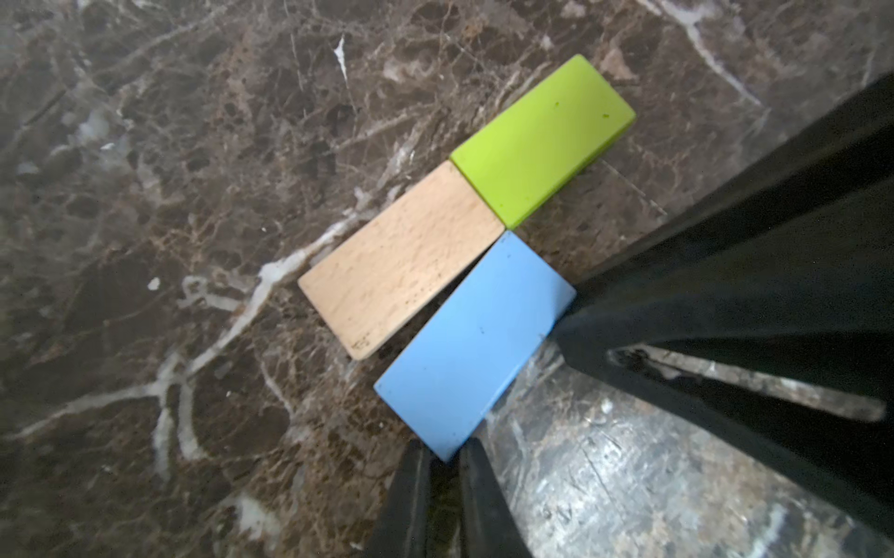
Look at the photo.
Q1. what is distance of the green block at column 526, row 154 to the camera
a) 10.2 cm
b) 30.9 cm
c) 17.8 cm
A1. a

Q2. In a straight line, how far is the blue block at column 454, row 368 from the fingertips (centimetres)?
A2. 2.7 cm

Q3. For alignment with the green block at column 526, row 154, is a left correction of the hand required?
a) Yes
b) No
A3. b

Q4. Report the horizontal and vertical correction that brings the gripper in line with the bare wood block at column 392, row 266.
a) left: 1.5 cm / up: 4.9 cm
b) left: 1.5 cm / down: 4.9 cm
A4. a

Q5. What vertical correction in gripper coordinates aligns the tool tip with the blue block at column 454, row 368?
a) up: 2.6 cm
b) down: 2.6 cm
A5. a

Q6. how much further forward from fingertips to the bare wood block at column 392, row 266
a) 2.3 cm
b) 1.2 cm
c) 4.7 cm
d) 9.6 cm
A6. a

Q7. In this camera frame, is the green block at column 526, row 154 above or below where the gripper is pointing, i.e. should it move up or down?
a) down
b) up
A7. b

